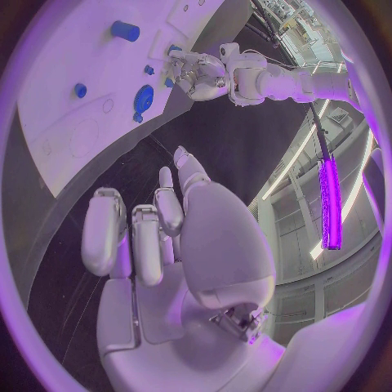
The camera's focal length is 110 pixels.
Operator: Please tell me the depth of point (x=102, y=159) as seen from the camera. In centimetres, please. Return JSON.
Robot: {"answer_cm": 21.6}
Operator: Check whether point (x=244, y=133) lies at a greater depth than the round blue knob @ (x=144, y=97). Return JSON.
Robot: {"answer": true}
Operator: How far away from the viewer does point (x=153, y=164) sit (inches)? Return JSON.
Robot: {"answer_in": 35.6}
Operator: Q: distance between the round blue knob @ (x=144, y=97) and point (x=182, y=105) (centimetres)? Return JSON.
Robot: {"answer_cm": 38.3}
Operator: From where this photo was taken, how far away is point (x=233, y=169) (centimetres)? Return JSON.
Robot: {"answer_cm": 111.9}
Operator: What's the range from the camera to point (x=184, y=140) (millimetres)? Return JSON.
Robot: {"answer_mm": 1004}
